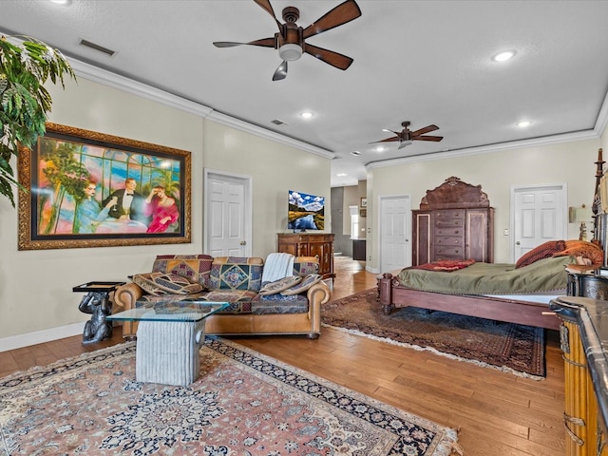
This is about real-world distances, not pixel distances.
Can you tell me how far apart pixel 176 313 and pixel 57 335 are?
5.88 ft

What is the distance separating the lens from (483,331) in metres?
3.50

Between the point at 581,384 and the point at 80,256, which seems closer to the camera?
the point at 581,384

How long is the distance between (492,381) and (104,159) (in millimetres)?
4298

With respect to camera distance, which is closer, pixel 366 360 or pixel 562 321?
pixel 562 321

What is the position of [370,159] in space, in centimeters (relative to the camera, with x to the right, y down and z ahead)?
(161, -165, 760)

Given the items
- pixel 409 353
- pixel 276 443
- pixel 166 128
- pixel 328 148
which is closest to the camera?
pixel 276 443

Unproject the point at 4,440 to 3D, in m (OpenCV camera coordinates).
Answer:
(-1.61, 1.14, 1.70)

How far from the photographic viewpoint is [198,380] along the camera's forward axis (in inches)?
93.0

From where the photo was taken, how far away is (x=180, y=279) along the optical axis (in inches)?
137

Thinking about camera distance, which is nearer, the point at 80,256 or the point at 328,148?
the point at 80,256

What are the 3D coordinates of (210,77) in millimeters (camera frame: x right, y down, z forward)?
(-1073, -1727, 3637)

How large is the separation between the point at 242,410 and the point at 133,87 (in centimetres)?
364

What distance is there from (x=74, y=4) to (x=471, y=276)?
4442 mm

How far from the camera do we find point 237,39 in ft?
9.61

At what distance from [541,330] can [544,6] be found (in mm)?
3148

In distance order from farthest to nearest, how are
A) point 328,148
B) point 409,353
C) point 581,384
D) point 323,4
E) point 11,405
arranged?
point 328,148 > point 409,353 > point 323,4 > point 11,405 > point 581,384

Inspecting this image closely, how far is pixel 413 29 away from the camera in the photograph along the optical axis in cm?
273

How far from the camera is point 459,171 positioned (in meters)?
6.68

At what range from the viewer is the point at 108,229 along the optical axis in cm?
361

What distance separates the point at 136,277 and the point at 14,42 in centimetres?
246

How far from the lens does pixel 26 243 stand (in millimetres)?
3062

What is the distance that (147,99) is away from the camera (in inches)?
154
